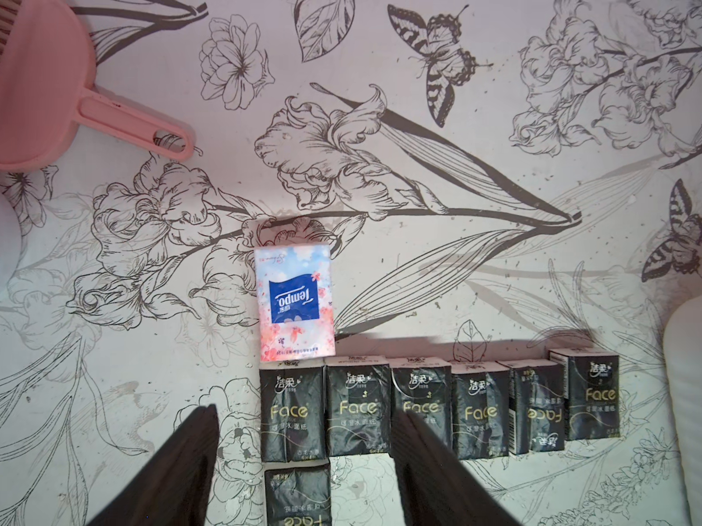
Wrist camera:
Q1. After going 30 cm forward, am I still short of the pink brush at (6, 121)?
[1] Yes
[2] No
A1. [2] No

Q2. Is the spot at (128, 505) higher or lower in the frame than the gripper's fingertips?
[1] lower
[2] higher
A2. [1] lower

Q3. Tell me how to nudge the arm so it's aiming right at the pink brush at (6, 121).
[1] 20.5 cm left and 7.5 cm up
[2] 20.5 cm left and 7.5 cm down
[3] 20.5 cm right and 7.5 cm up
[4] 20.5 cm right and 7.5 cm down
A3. [1] 20.5 cm left and 7.5 cm up

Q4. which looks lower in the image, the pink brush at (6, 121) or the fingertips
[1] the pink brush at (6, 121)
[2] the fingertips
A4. [2] the fingertips

